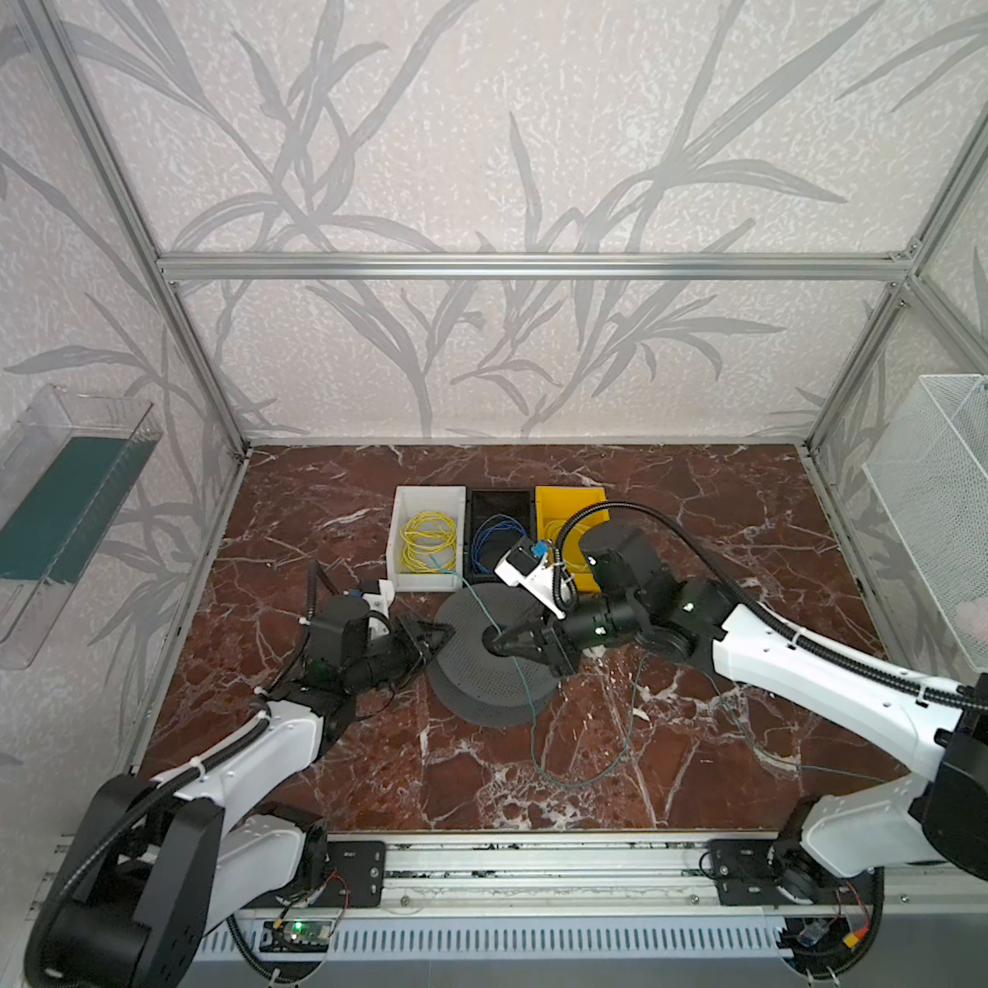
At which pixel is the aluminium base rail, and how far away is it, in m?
(426, 876), 0.764 m
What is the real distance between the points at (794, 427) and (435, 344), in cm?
75.8
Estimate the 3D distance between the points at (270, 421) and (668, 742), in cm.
94.7
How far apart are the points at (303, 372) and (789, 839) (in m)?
1.04
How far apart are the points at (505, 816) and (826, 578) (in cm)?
66.6
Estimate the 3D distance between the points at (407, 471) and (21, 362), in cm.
62.1
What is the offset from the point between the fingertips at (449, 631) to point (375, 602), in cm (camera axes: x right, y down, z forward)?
-9.8, -4.9, -4.1
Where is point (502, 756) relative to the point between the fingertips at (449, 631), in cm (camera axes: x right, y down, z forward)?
7.5, 17.1, -1.5
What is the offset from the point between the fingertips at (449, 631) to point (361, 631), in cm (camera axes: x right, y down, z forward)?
-8.8, -3.7, -16.7
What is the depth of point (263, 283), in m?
1.01
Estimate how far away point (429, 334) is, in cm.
109.2
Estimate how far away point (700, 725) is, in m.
0.88
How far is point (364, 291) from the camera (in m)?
1.02
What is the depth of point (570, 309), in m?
1.05
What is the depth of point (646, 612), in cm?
59.9
